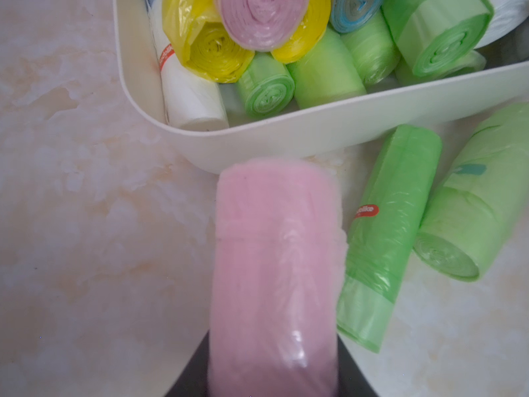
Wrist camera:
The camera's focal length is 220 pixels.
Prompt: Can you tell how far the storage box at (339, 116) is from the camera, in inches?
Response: About 5.3 inches.

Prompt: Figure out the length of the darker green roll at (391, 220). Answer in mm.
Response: About 143 millimeters.

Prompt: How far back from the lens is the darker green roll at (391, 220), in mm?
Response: About 146 millimeters.

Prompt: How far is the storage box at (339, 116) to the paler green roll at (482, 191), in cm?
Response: About 10.6 centimeters.

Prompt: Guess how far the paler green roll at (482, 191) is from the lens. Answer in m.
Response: About 0.145 meters.

